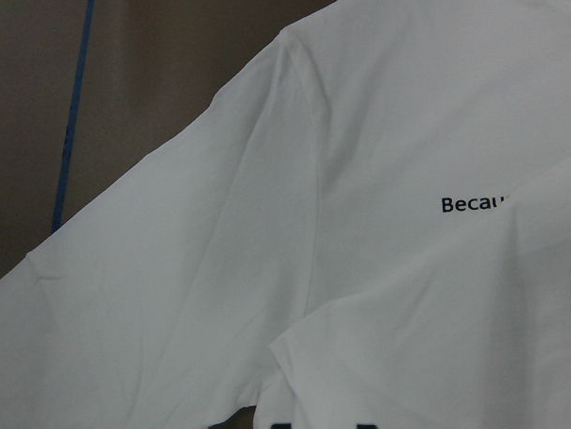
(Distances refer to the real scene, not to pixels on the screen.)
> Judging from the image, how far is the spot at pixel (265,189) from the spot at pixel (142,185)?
10.8 centimeters.
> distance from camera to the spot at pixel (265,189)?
29.9 centimeters.
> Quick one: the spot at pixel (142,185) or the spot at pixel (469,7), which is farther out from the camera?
The spot at pixel (142,185).
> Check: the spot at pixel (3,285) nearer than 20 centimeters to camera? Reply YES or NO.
NO.
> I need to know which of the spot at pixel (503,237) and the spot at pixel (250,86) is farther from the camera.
The spot at pixel (250,86).
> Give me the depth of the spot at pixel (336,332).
25.8 centimeters.
